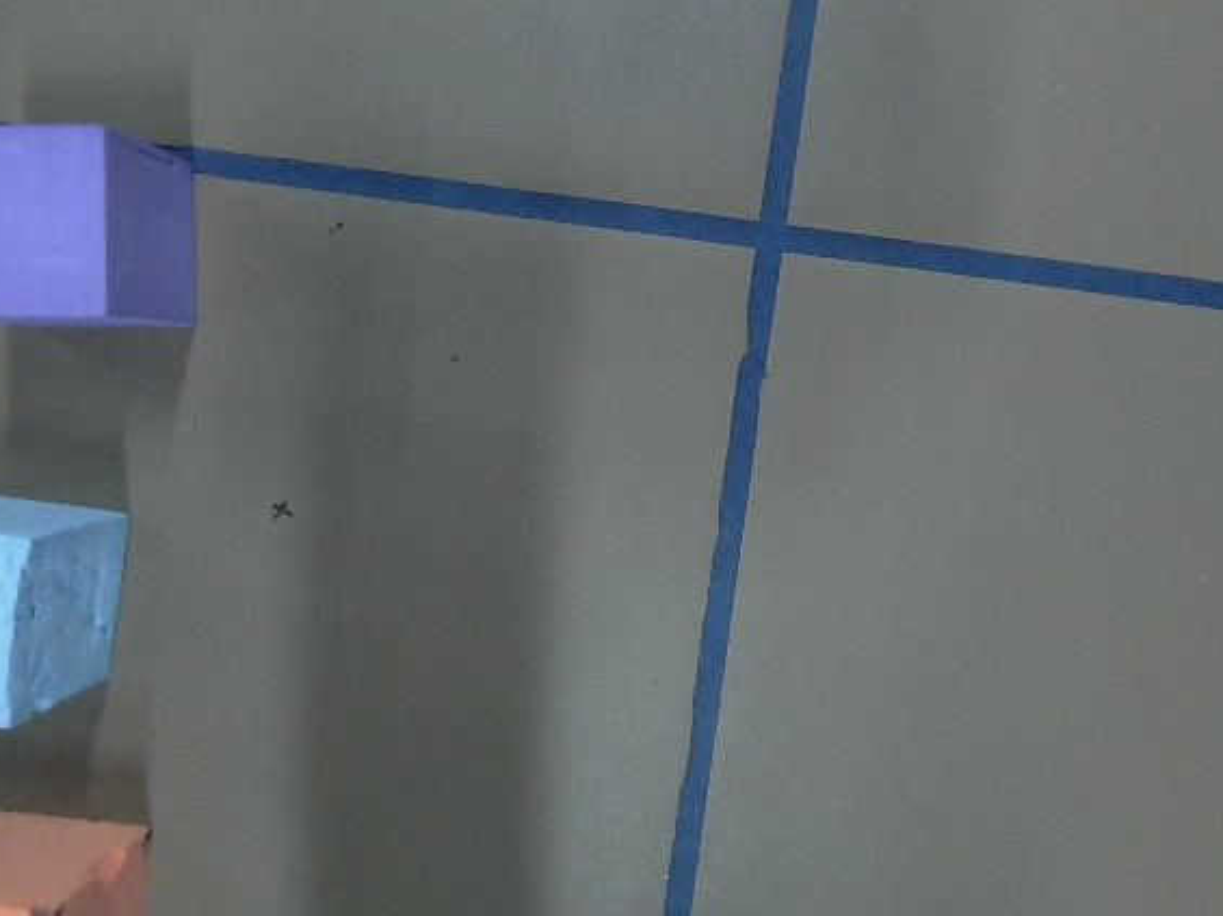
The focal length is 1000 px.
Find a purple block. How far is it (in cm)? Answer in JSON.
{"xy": [79, 211], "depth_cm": 30.8}
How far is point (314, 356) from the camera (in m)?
0.37
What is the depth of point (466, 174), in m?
0.37
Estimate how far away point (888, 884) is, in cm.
37.5
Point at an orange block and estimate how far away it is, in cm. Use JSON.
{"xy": [31, 862], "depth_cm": 34.0}
